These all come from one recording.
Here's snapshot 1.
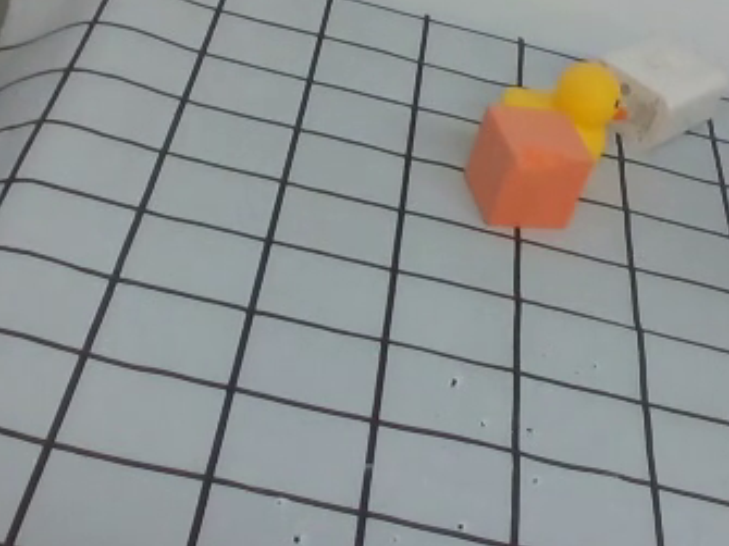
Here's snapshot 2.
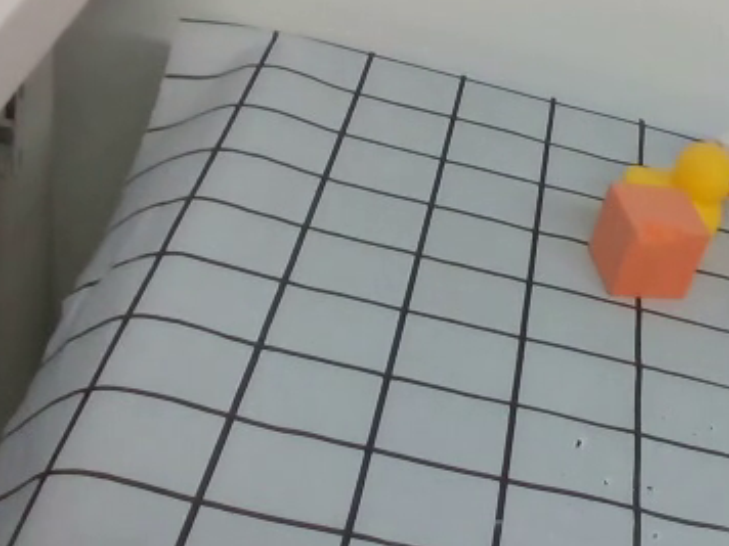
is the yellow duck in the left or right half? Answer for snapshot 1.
right
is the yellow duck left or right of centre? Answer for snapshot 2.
right
